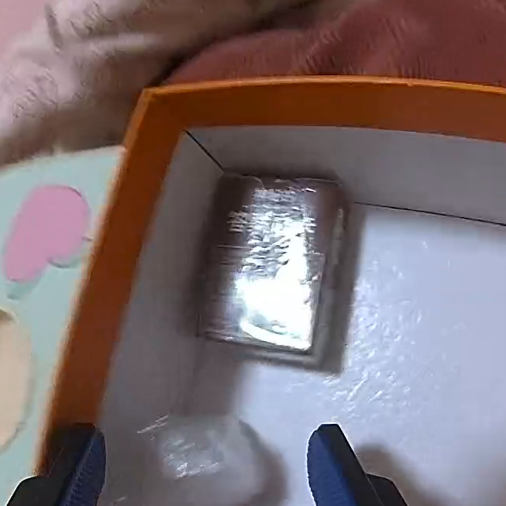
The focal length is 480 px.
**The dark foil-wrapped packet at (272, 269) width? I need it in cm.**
4.5

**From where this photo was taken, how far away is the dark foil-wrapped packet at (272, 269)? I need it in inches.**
5.8

